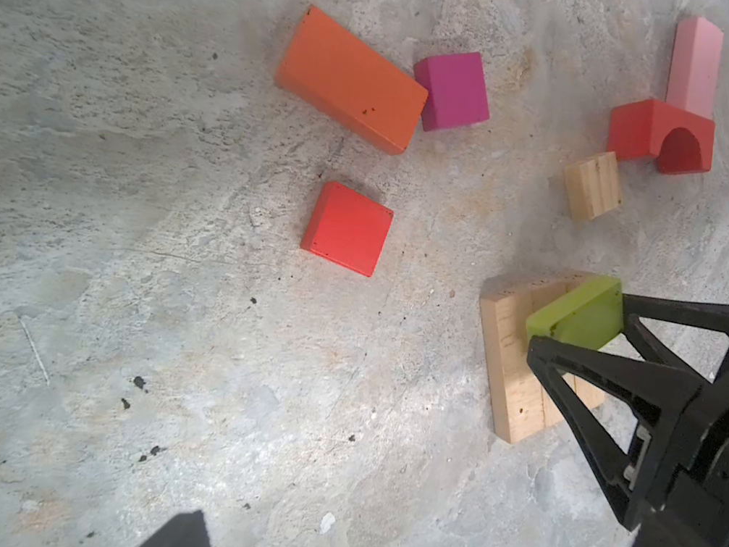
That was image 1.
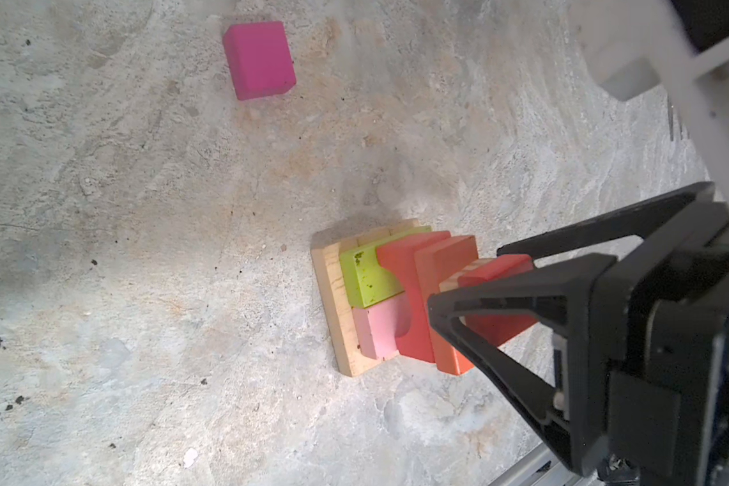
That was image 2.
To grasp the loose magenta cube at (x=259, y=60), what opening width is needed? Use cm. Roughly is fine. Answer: 3 centimetres
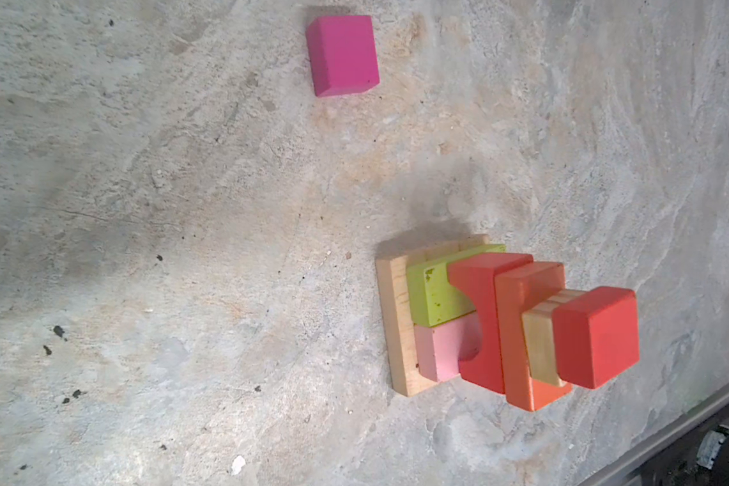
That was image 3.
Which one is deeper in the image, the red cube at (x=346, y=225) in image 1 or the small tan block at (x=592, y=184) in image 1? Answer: the small tan block
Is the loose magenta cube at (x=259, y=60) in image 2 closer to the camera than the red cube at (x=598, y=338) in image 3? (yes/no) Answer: no
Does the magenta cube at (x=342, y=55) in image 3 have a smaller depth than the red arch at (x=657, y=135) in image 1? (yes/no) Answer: yes
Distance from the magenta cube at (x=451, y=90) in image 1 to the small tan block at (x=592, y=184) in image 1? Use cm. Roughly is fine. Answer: 10 centimetres
